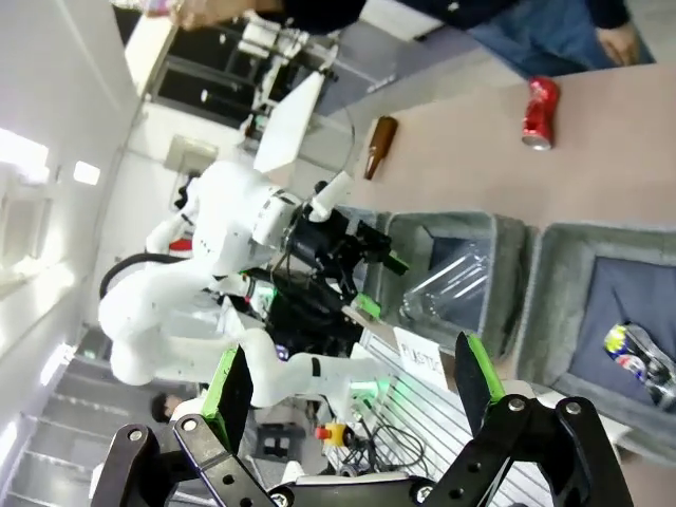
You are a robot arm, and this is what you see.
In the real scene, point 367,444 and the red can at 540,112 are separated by 90.7 centimetres, point to point.
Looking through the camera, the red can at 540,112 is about 54.1 centimetres away.
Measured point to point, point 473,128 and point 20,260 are 317.2 centimetres apart.
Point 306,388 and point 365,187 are 60.2 centimetres apart.
